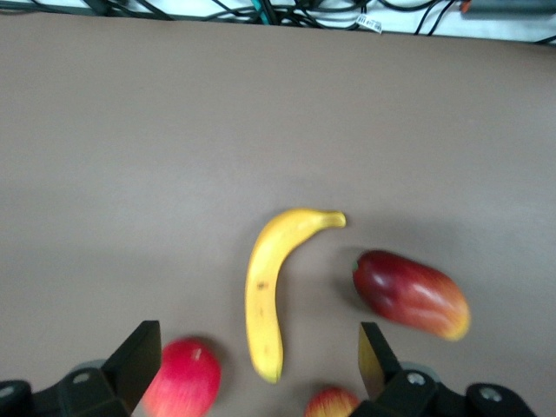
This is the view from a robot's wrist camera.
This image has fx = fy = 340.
What move in the gripper's own frame would carry the fingertips to the banana? Give it in inches. Format: JSON Positive means left and up and forward. Answer: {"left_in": -1.0, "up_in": 1.3, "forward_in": 7.2}
What move in the gripper's own frame would carry the fingertips to the small apple at (334, 401)? Give it in inches. Format: JSON Count left and up and forward as positive. Answer: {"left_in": -2.5, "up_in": -5.6, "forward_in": 6.3}
